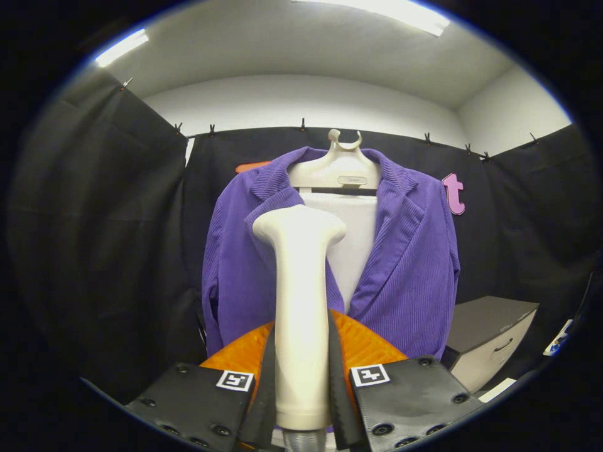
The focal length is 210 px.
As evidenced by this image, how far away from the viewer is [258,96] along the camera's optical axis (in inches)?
62.66

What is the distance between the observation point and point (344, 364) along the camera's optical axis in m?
0.070

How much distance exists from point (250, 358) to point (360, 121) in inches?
76.84

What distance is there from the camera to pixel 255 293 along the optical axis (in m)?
0.255

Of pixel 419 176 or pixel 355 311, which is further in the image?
pixel 419 176

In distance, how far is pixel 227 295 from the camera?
0.812 ft

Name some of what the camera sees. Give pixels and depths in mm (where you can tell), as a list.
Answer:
- purple corduroy jacket [418, 263]: 272 mm
- white strip [497, 389]
- cream garment steamer [300, 301]: 113 mm
- cream hanger [339, 166]
- white panel [358, 242]: 285 mm

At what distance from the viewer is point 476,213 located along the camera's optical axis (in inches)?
36.62

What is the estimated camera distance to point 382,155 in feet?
1.085

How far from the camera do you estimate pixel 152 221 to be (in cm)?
69.9

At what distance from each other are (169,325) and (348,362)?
0.944 metres

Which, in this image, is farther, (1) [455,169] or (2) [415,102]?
(2) [415,102]

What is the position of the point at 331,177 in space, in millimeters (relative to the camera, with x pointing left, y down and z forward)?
(-50, -93, 331)

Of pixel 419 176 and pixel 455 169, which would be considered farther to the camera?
pixel 455 169

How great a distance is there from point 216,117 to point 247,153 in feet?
3.268

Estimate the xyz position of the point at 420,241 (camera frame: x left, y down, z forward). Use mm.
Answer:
(-181, 25, 276)

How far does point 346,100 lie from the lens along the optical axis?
1612 millimetres

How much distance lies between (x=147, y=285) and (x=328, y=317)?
825mm
